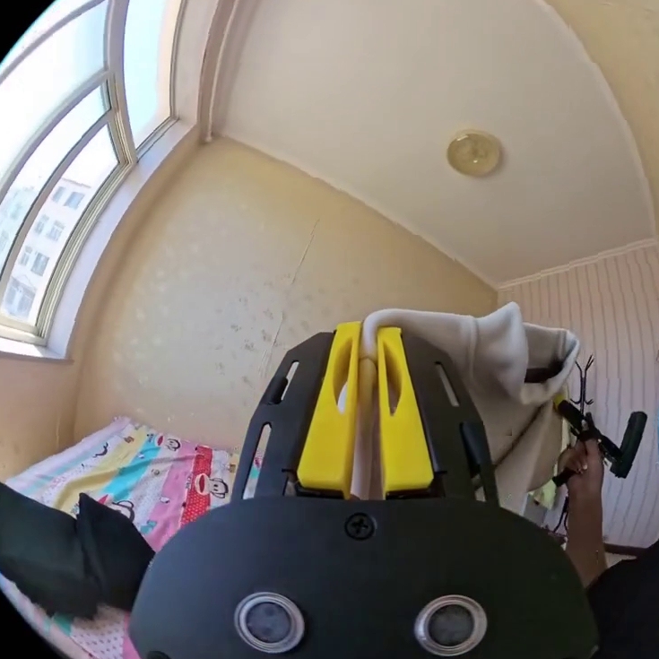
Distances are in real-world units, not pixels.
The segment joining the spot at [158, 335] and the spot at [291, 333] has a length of 1.00 metres.
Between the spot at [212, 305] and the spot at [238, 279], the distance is 0.28 metres.
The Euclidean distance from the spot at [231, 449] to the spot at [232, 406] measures 0.31 metres.
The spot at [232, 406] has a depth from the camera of 1.69 metres.
